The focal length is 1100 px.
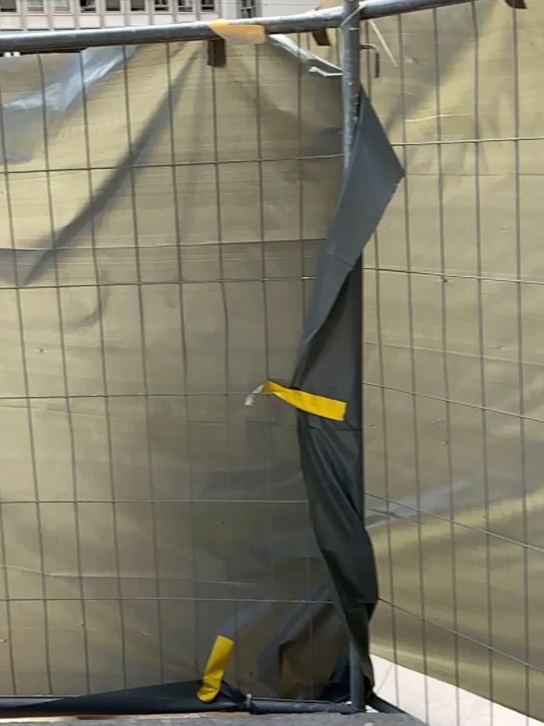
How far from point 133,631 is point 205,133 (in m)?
1.42

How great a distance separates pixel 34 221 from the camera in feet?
9.16

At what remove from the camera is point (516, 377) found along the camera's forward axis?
2873mm

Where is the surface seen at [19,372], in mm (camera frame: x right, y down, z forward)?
(-693, 26, 2994)

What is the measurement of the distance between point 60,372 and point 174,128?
74 centimetres

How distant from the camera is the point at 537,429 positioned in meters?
2.86

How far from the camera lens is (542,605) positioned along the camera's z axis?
9.67 ft

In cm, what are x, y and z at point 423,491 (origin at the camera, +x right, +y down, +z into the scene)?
(43, 36, 315)

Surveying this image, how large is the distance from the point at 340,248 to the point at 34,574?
1333 mm

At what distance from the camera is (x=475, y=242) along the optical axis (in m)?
2.88

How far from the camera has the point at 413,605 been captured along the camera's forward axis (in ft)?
10.6

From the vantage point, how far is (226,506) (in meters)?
3.00

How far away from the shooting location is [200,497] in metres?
3.01

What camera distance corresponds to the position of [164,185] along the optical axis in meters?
2.71

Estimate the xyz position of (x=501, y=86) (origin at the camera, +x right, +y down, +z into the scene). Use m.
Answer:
(0.52, -0.63, 2.55)

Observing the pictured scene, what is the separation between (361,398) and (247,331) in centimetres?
34
